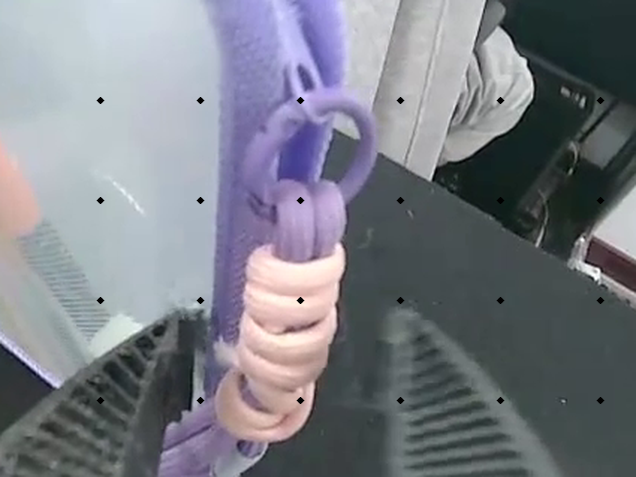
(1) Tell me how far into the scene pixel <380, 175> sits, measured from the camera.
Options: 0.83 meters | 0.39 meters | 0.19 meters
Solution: 0.39 meters
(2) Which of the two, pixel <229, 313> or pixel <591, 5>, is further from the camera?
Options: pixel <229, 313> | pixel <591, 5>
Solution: pixel <591, 5>
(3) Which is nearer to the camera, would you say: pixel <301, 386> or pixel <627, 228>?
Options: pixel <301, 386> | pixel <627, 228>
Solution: pixel <301, 386>
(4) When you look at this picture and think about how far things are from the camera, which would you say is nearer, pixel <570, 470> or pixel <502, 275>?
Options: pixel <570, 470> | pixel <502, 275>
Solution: pixel <570, 470>
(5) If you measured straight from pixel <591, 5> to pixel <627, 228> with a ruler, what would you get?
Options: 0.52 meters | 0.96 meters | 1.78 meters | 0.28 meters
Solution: 0.52 meters
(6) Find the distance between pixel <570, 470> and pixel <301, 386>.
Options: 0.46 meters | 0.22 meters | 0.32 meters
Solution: 0.22 meters
